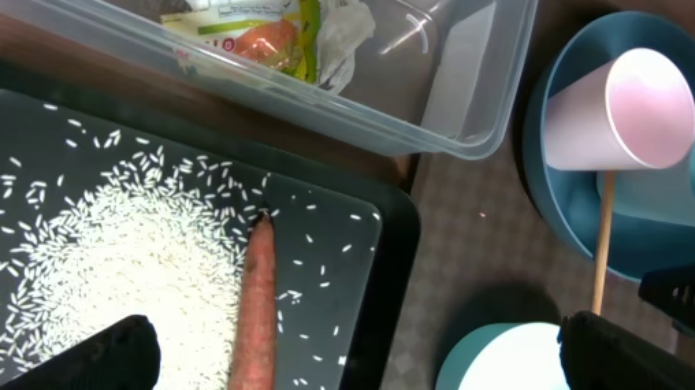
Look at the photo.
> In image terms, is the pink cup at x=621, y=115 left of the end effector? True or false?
false
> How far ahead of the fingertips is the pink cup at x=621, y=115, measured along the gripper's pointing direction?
Approx. 205mm.
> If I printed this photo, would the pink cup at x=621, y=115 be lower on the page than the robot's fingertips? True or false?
False.
